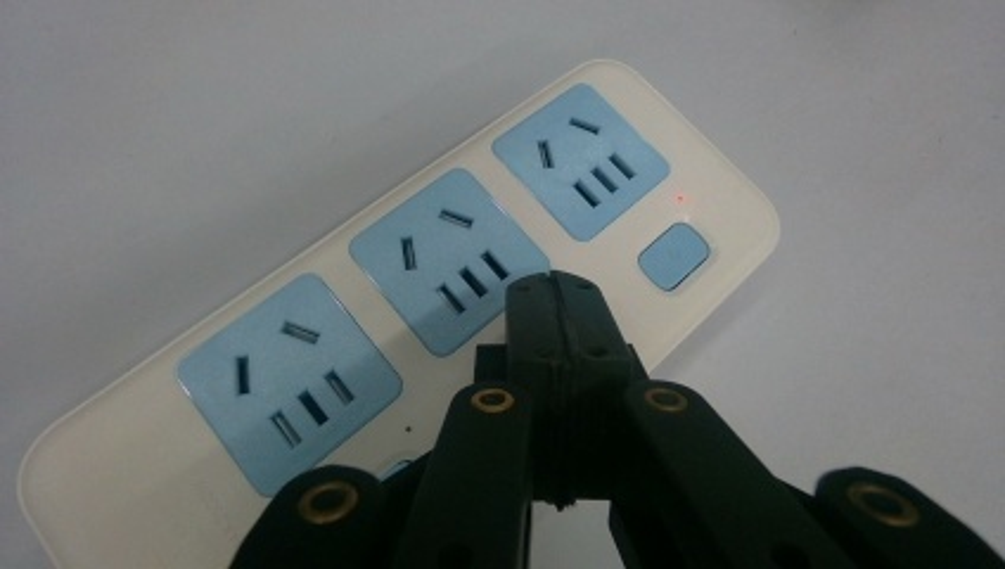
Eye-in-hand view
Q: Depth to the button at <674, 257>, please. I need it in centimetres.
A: 12.2 cm.
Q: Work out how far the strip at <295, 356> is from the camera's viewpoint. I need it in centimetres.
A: 10.5 cm.
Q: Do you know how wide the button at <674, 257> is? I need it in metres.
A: 0.011 m.
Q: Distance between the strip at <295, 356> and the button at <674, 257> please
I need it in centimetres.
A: 8.8 cm.
